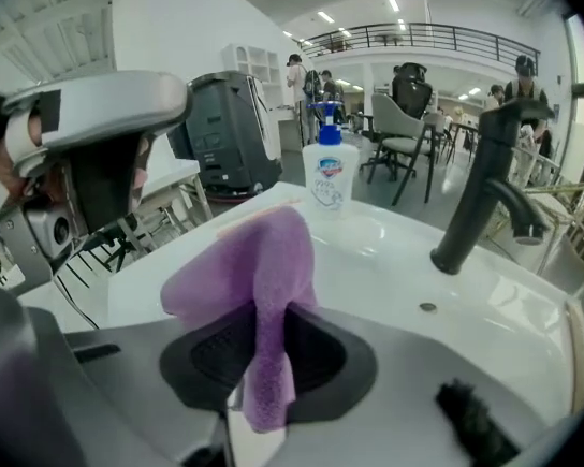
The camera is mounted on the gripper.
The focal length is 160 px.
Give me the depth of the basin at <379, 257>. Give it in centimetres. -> Estimated at 19.8 centimetres.
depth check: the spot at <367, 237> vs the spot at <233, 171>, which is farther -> It's the spot at <233, 171>.
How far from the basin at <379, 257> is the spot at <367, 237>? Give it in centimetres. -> roughly 3.5 centimetres
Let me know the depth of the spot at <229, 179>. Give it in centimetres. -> I'd estimate 119.2 centimetres.
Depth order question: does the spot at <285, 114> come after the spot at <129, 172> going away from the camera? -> yes
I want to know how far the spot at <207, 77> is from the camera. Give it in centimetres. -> It's roughly 70.9 centimetres from the lens.
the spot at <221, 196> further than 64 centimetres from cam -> yes
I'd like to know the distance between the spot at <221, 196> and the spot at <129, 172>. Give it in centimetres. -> Looks like 131.8 centimetres.
